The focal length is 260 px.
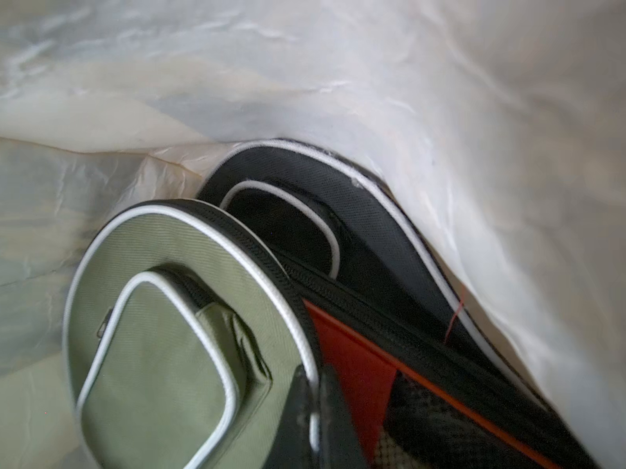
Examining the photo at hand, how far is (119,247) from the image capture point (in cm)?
13.1

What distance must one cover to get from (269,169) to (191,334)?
0.091 meters

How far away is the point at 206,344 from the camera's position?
0.108m

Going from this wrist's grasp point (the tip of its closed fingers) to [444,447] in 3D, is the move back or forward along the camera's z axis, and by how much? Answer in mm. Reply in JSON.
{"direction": "back", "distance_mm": 33}

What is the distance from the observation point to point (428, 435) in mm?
74

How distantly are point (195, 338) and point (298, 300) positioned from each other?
0.052 meters

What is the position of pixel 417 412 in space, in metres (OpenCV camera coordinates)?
(0.043, 0.069, 0.108)

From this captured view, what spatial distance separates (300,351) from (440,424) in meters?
0.044

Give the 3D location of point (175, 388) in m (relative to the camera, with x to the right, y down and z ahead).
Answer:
(-0.063, 0.066, 0.123)

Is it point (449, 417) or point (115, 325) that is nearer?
point (449, 417)

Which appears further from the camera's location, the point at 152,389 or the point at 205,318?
the point at 152,389

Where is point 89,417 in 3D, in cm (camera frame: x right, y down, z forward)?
(-13.5, 10.4, 16.4)

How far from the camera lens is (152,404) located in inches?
5.23

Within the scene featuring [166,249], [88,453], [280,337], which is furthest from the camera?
[88,453]

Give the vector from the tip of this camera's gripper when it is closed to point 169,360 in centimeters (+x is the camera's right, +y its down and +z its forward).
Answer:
(-7.3, 0.3, 2.8)

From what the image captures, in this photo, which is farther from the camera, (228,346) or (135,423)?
(135,423)

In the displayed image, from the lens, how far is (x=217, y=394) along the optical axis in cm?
11.5

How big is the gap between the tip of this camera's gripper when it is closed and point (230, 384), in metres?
0.044

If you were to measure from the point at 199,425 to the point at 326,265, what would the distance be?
0.095 m

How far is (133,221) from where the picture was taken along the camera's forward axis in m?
0.124

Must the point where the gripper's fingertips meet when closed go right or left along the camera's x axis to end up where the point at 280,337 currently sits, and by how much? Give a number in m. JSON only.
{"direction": "left", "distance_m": 0.019}

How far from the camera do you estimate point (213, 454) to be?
0.120 m

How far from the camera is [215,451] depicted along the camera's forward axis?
121mm

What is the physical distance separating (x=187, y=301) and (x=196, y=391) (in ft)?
0.129

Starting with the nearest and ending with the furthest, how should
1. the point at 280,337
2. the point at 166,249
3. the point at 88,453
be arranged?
the point at 280,337
the point at 166,249
the point at 88,453

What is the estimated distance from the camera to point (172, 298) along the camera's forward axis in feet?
0.372
